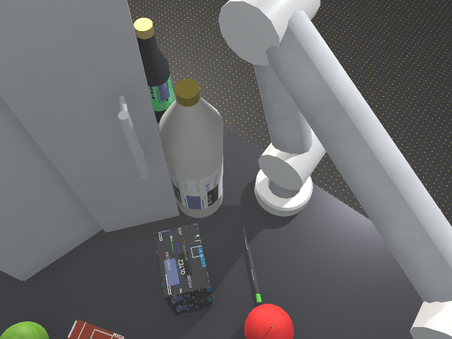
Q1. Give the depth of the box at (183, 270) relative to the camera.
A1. Maybe 52.8 cm.

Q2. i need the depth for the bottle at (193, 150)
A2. 52.2 cm or so.

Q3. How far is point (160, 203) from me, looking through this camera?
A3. Looks like 66.3 cm.

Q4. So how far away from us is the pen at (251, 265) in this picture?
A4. Roughly 68.1 cm from the viewpoint.

